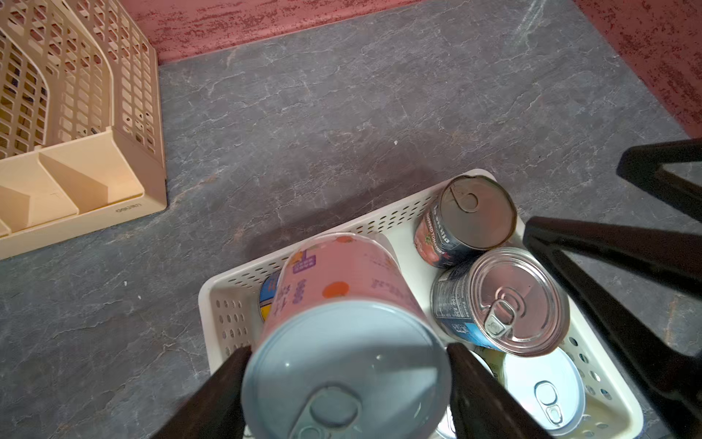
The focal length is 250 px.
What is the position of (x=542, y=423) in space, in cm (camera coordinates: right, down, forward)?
(17.8, 17.6, 22.4)

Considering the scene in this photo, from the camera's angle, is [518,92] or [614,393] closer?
[614,393]

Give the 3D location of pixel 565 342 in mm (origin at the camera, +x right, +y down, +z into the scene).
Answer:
(221, 119, 251)

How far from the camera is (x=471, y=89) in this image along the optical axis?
428 millimetres

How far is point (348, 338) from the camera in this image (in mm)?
77

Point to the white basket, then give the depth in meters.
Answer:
(383, 220), 0.292 meters

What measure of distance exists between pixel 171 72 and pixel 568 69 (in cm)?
71.6

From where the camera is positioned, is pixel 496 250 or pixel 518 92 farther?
pixel 518 92

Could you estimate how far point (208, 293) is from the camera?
24.5cm

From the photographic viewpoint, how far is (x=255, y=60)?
45.6 centimetres

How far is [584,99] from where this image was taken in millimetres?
418

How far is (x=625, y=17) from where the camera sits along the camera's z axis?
475 millimetres

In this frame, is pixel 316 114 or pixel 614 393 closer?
pixel 614 393

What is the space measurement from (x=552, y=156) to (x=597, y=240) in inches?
15.12

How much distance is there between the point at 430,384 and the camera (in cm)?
8.1

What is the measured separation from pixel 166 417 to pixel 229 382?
31.6cm

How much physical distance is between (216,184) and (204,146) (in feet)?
0.234

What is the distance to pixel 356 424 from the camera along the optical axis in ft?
0.263
